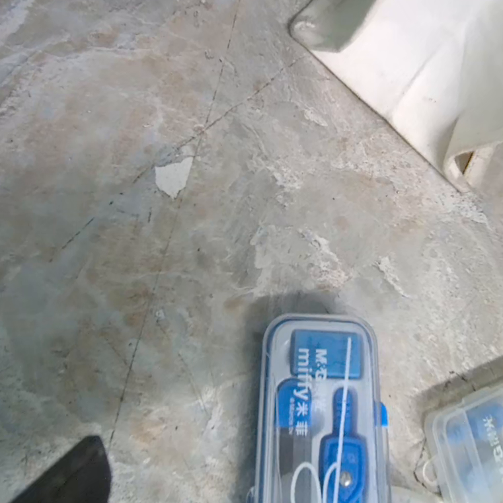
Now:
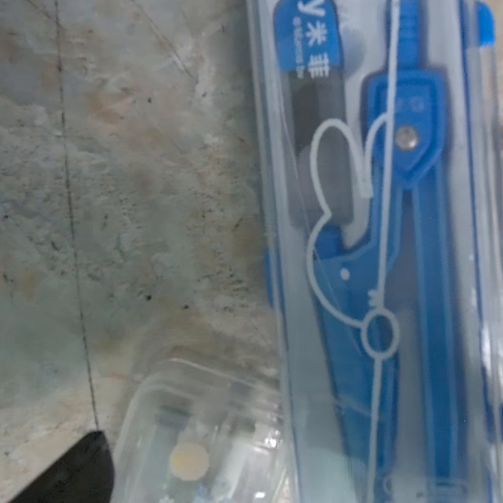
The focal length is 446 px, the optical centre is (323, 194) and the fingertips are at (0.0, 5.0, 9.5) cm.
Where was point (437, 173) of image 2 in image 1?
out of view
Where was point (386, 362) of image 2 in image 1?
out of view
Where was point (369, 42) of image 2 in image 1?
[327, 417]
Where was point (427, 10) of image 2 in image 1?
[357, 403]
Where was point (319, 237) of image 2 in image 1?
out of view
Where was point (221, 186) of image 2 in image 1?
[210, 497]
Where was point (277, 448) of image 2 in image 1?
out of view
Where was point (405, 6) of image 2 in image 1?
[348, 401]
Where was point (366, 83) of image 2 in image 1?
[323, 441]
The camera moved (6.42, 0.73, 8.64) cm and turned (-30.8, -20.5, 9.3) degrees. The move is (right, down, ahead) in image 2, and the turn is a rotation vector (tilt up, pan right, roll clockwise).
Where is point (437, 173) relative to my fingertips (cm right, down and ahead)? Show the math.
Match in image 1: out of view, so can't triangulate
Depth ≈ 9.5 cm
Right of the camera = (x − centre x) × depth ÷ focal length = (437 − 323) × 9.5 ÷ 446 = 2.4 cm
Down from the camera = (y − centre y) × depth ÷ focal length = (173 − 194) × 9.5 ÷ 446 = -0.4 cm
Offset = (right, down, depth) − fingertips = (2.4, -0.4, 9.5) − (0.0, 5.0, 9.5) = (2.4, -5.4, 0.0) cm
Between the fingers? no
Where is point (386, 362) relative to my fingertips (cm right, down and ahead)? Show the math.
Match in image 1: out of view, so can't triangulate
Depth ≈ 10.1 cm
Right of the camera ≈ 1.4 cm
Down from the camera ≈ 3.6 cm
Offset = (right, down, depth) − fingertips = (1.4, 3.6, 10.1) − (0.0, 5.0, 9.5) = (1.4, -1.4, 0.6) cm
Between the fingers? maybe
